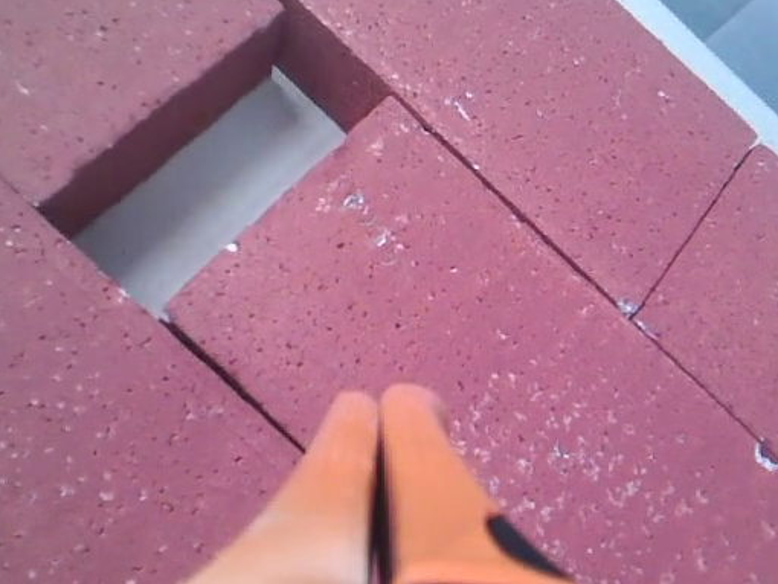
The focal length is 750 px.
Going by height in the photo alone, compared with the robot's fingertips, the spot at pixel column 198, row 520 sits lower.
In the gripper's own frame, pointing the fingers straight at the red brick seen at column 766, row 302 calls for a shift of 16 cm to the right and 6 cm down.
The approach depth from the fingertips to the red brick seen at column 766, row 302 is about 18 cm.
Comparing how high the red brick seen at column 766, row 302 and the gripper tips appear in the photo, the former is higher.
